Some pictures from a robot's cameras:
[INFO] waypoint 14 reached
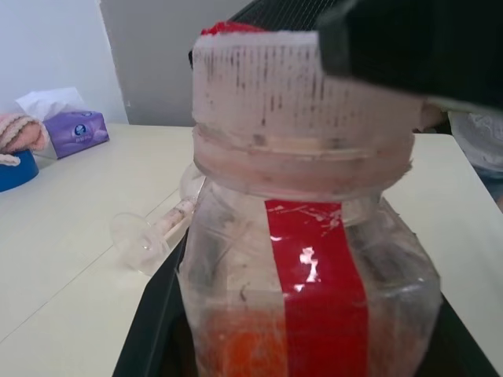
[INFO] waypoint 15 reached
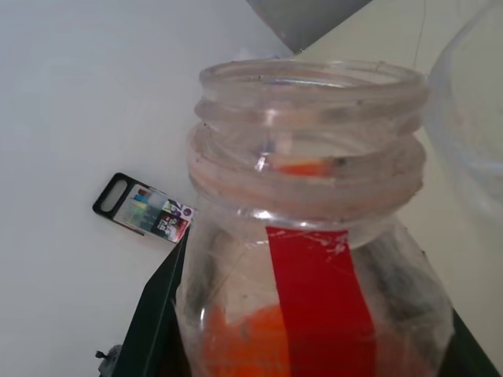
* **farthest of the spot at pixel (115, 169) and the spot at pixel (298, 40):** The spot at pixel (298, 40)
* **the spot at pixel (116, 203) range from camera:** 21 inches
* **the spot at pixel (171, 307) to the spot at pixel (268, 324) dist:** 1 inch
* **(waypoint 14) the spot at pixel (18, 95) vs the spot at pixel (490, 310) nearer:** The spot at pixel (490, 310)
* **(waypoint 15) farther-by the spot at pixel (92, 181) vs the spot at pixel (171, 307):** 18 inches
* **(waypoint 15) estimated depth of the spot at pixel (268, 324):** 3 inches
